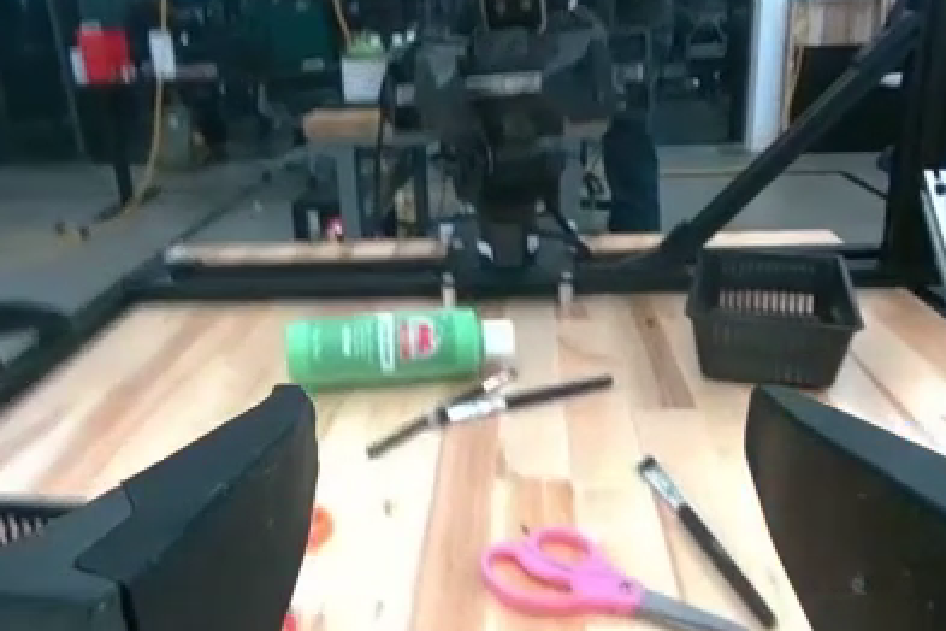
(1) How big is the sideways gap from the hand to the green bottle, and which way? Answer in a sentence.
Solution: The left/right gap between the gripper fingers and the green bottle measures 5.8 cm to the left.
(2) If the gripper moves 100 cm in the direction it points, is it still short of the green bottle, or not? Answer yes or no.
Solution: no
